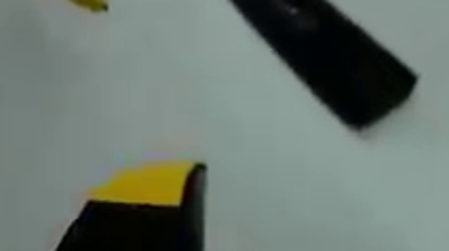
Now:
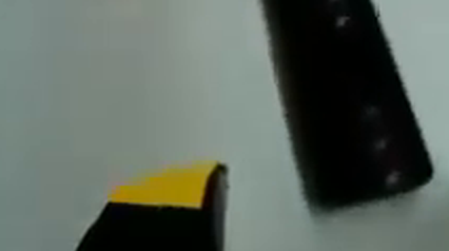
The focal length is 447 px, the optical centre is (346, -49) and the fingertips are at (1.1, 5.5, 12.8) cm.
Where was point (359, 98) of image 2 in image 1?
[351, 65]
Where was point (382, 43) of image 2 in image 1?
[353, 28]
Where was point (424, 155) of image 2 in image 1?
[407, 80]
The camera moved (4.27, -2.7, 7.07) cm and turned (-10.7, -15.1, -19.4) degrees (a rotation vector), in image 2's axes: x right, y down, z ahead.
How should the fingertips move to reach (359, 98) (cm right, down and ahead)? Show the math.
In image 1: (351, 65)
Lens distortion: small
Without the rotation = (351, 65) rotated by (10.7, 15.1, 19.4) degrees = (443, -3)
Disparity in y = -3 − 98 = -101 px
Pixels from centre = -3 − (-49) = 46 px
Depth = (focal length × move down − pixels from centre × move ahead) / disparity = (447 × (-2.7) − 46 × 7.07) / (-101) = (-1206.9 − 325.22) / (-101) = -1532.12 / (-101) = 15.2 cm
Right of the camera ≈ 0.5 cm
Down from the camera ≈ 5.2 cm
From the fingertips = (right, down, depth) − fingertips = (0.5, 5.2, 15.2) − (1.1, 5.5, 12.8) = (-0.6, -0.3, 2.4) cm
Is that point where the fingertips would close? no
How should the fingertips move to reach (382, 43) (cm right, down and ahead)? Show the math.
In image 1: (353, 28)
Lens distortion: small
Without the rotation = (353, 28) rotated by (10.7, 15.1, 19.4) degrees = (458, -36)
Disparity in y = -36 − 43 = -79 px
Pixels from centre = -36 − (-49) = 13 px
Depth = (focal length × move down − pixels from centre × move ahead) / disparity = (447 × (-2.7) − 13 × 7.07) / (-79) = (-1206.9 − 91.91) / (-79) = -1298.81 / (-79) = 16.4 cm
Right of the camera = (x − centre x) × depth / focal length = (382 − 346) × 16.4 / 447 = 1.3 cm
Down from the camera = (y − centre y) × depth / focal length = (43 − (-49)) × 16.4 / 447 = 3.4 cm
From the fingertips = (right, down, depth) − fingertips = (1.3, 3.4, 16.4) − (1.1, 5.5, 12.8) = (0.2, -2.1, 3.6) cm
Is that point where the fingertips would close? no
